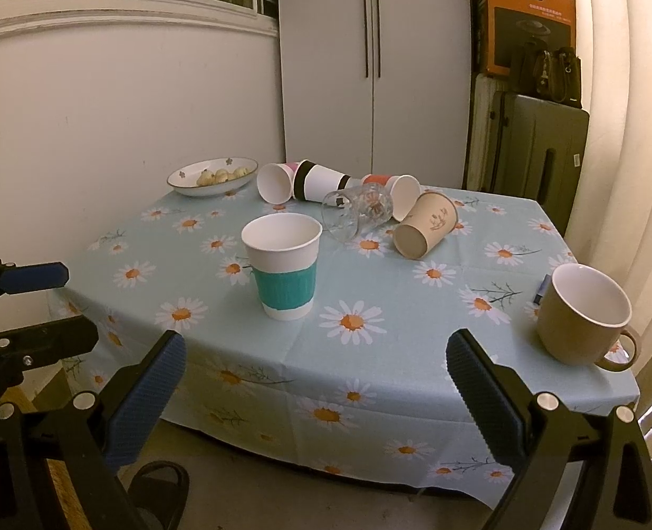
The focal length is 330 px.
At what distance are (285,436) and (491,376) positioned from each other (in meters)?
0.341

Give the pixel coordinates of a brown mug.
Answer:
(582, 313)

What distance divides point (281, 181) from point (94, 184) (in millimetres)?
557

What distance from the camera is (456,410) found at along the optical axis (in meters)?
0.245

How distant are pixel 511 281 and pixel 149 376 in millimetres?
409

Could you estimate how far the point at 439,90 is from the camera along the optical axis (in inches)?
54.36

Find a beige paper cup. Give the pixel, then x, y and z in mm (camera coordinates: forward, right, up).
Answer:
(426,224), at (396, 128, 51)

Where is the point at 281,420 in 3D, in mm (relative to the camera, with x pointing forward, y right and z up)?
(332, -48, -175)

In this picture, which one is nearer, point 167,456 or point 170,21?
point 167,456

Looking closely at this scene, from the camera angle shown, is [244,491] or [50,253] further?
[50,253]

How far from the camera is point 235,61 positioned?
117.4 centimetres

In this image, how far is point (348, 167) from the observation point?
174.2 centimetres

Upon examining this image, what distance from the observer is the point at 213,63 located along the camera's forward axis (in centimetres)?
104.5

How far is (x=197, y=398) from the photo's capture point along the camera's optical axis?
0.372m

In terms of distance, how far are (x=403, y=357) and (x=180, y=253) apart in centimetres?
34.2

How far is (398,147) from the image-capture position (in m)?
1.605

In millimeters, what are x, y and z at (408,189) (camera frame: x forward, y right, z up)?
(491, 131, 117)

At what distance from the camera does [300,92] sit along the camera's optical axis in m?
1.578
